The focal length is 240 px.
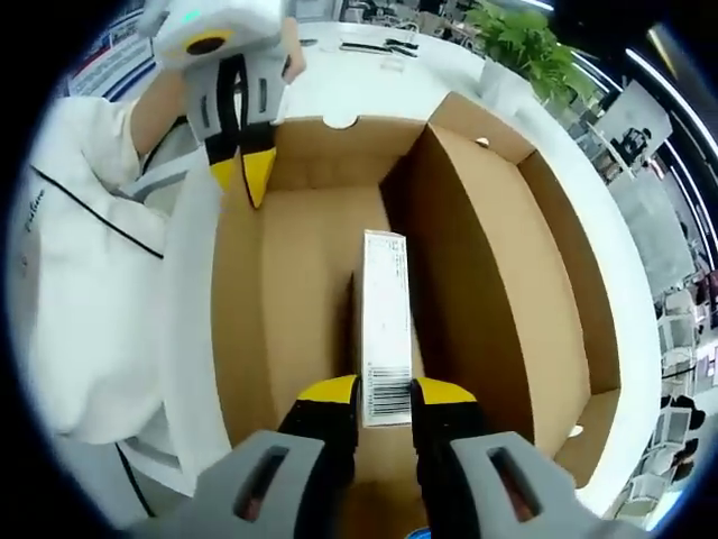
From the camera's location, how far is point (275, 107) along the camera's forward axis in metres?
0.122

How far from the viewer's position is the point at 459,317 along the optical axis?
0.165 metres

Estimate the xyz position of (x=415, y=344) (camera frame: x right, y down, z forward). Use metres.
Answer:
(0.032, 0.060, 0.193)

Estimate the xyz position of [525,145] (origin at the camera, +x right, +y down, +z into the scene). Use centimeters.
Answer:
(17.5, -15.2, 21.0)

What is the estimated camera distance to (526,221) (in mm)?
181

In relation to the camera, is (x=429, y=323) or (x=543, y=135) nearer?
(x=429, y=323)

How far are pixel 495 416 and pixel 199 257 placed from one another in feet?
0.930

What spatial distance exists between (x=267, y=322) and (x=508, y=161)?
309 millimetres

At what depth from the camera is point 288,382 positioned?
161 mm

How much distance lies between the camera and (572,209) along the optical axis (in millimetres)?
188

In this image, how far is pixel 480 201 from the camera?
0.489 feet

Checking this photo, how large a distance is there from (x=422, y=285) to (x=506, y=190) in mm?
120

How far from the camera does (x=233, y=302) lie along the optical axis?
0.120 metres

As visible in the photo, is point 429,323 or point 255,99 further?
point 429,323

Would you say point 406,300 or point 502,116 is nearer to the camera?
point 406,300

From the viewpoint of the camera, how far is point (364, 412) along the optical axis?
10.7 cm

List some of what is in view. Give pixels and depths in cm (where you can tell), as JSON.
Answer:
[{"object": "pack", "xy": [386, 326], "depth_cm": 12.9}, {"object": "white table", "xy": [628, 337]}, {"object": "tall inner wall", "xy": [471, 281], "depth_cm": 15.0}]

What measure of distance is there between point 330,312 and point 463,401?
0.134 m
